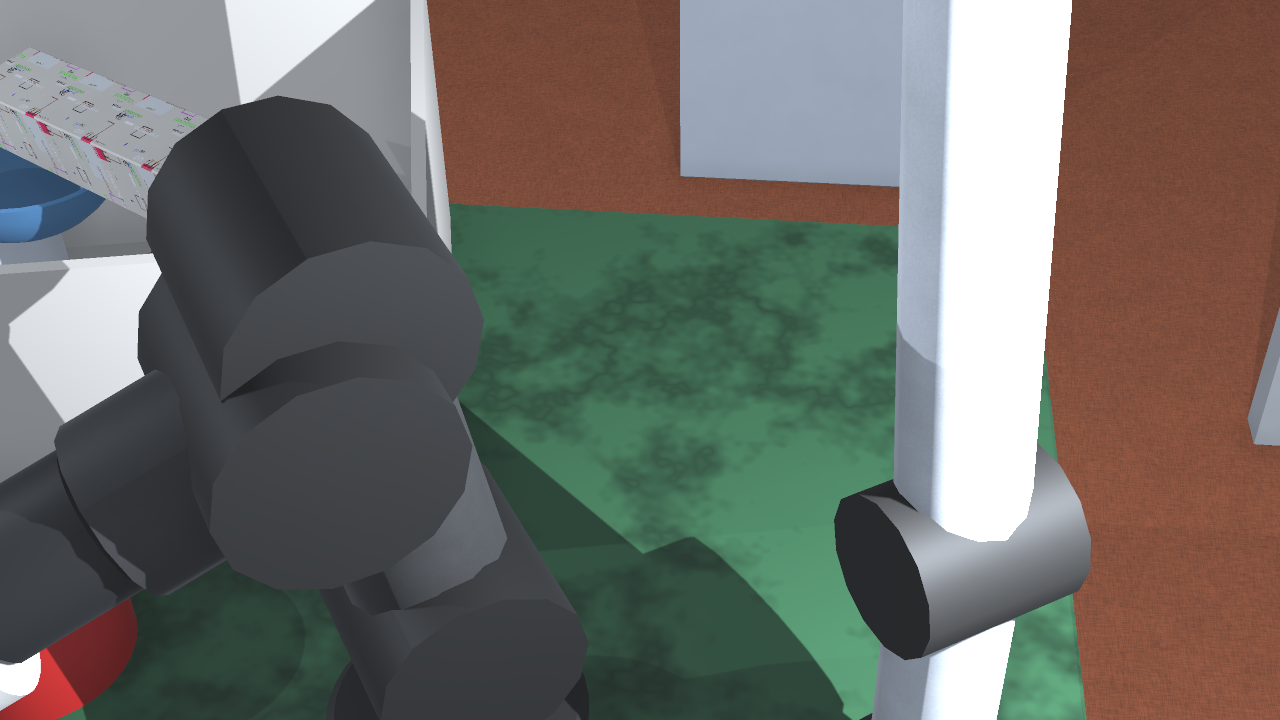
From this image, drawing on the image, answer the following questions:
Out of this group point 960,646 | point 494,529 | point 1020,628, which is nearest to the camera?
point 960,646

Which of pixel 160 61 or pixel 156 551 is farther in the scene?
pixel 160 61

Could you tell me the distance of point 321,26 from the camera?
0.941 metres

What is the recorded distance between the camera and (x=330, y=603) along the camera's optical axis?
664 mm

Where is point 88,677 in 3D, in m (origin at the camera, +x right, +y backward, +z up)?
(-0.245, -0.751, -0.141)

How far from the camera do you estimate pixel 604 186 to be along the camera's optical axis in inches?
98.37

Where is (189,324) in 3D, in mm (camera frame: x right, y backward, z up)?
(-141, -528, 11)

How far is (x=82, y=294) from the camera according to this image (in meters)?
0.732

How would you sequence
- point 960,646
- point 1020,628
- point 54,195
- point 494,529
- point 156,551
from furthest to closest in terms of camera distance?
point 54,195, point 1020,628, point 494,529, point 960,646, point 156,551

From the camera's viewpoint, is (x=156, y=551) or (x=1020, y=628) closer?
(x=156, y=551)

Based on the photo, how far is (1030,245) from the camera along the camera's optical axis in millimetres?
500

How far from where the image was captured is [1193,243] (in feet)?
7.766

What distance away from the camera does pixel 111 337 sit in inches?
29.48

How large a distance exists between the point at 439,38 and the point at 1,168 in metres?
1.972

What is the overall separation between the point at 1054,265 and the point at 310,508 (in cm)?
194.2

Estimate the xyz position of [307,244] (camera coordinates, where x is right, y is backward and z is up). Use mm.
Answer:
(-97, -494, 34)

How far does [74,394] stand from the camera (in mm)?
767

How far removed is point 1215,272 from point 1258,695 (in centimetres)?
73.8

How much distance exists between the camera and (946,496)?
0.551 meters

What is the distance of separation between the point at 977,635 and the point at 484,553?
0.594 ft

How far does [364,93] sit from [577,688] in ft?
1.345

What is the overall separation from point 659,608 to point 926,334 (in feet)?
1.021
